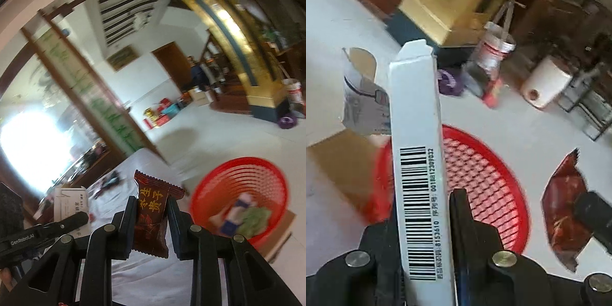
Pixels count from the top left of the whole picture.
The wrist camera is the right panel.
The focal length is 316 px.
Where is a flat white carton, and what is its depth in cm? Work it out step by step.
Location: (420, 165)
Edge pixels: (397, 230), (450, 224)
Apparent size = √((450 - 397)² + (230 - 224)²) = 53 px
Real size ≈ 1.4 cm
Distance = focal length × real size / apparent size = 316 × 1.4 / 53 = 8.3 cm
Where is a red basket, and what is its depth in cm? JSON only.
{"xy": [484, 179], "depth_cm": 43.8}
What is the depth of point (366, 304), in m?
0.066
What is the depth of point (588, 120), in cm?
303.3
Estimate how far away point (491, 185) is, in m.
0.431
